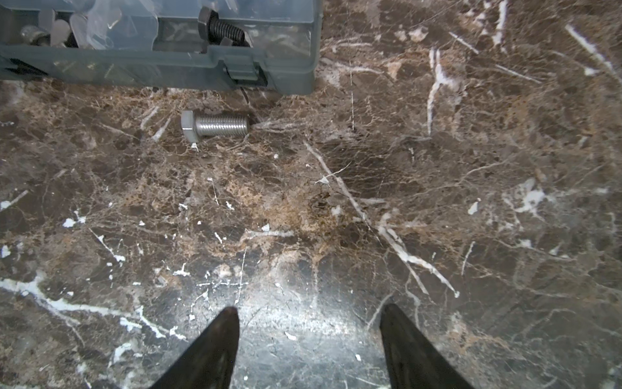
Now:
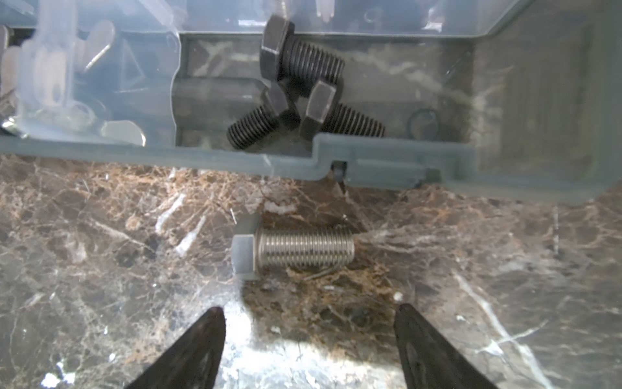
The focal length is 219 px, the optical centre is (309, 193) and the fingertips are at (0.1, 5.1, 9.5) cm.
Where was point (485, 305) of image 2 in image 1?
[319, 158]
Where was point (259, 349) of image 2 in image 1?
[200, 191]
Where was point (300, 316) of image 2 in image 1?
[223, 170]
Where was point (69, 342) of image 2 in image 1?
[83, 197]
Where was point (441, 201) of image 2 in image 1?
[297, 105]
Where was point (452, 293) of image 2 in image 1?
[303, 152]
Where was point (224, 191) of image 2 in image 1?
[181, 104]
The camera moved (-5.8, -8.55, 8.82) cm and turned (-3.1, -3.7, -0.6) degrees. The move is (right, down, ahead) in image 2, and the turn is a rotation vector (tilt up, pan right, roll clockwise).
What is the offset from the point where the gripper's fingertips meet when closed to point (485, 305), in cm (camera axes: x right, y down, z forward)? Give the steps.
Same point in image 1: (319, 158)
Lens distortion: small
Corrected for the turn = (319, 158) rotated by (3.1, 3.7, 0.6) degrees = (334, 146)
Disparity in y = 146 − 305 = -159 px
Pixels from centre = 146 − 193 = -47 px
Depth = (focal length × move down − pixels from centre × move ahead) ÷ disparity = (219 × (-8.55) − (-47) × 8.82) ÷ (-159) = (-1872.45 − (-414.54)) ÷ (-159) = -1457.91 ÷ (-159) = 9.2 cm
Right of the camera ≈ 7.4 cm
Down from the camera ≈ 4.4 cm
From the fingertips = (right, down, depth) − fingertips = (7.4, 4.4, 9.2) − (0.1, 5.1, 9.5) = (7.3, -0.7, -0.3) cm
Between the fingers? no
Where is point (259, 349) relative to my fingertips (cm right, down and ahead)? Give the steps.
Same point in image 1: (200, 191)
Lens distortion: small
Corrected for the turn = (200, 191) rotated by (3.1, 3.7, 0.6) degrees = (217, 178)
Disparity in y = 178 − 349 = -171 px
Pixels from centre = 178 − 193 = -15 px
Depth = (focal length × move down − pixels from centre × move ahead) ÷ disparity = (219 × (-8.55) − (-15) × 8.82) ÷ (-171) = (-1872.45 − (-132.3)) ÷ (-171) = -1740.15 ÷ (-171) = 10.2 cm
Right of the camera ≈ -2.4 cm
Down from the camera ≈ 6.8 cm
From the fingertips = (right, down, depth) − fingertips = (-2.4, 6.8, 10.2) − (0.1, 5.1, 9.5) = (-2.5, 1.7, 0.7) cm
Between the fingers? no
